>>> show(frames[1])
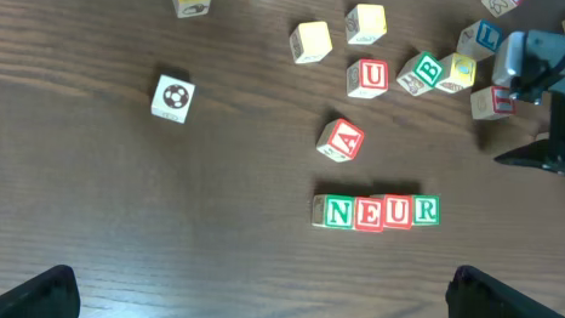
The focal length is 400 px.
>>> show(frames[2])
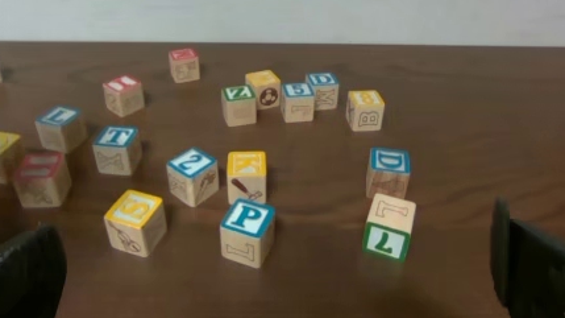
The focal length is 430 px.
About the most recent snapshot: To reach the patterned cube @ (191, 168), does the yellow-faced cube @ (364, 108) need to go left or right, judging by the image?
left
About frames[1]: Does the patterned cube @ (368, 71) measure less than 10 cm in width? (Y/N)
Y
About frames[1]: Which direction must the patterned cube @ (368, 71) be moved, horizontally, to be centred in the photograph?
left
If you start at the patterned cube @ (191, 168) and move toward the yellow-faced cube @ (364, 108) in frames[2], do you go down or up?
up
